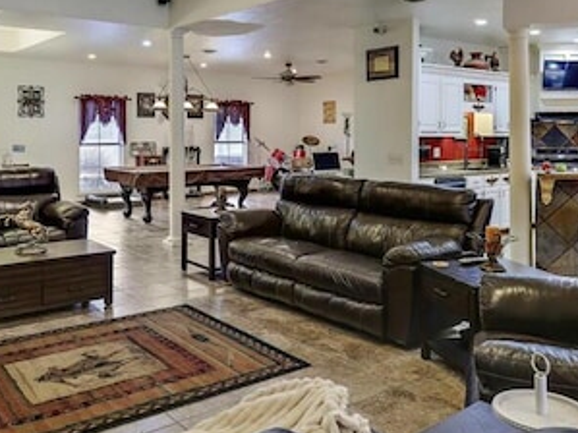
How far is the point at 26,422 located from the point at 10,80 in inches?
335

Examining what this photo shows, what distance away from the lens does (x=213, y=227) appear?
18.1 ft

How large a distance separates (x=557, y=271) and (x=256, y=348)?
3.23 meters

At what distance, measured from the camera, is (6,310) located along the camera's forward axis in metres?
4.28

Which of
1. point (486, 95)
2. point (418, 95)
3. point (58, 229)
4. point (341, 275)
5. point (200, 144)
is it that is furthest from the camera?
point (200, 144)

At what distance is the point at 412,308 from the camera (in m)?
3.91

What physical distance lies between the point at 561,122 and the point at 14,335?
800 centimetres

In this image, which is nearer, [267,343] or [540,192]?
[267,343]

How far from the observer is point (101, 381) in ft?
11.2

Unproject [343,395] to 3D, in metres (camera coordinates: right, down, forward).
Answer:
(0.19, 0.63, 2.31)

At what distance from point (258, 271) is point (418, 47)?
3.37 m

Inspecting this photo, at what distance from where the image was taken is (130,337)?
161 inches

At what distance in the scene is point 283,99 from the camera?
1391 cm

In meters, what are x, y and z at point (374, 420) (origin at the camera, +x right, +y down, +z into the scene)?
(0.40, 0.96, 3.07)

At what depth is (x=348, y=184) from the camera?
5101mm

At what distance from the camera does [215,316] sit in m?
4.59

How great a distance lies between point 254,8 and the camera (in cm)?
583

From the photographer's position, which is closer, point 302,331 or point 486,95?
point 302,331

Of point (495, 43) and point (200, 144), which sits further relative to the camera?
point (200, 144)

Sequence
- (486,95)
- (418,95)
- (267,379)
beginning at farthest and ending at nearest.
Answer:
(486,95), (418,95), (267,379)

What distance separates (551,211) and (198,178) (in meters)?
5.11

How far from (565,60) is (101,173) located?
8099 millimetres

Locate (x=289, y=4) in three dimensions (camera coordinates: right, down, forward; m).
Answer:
(0.00, -2.05, 5.68)
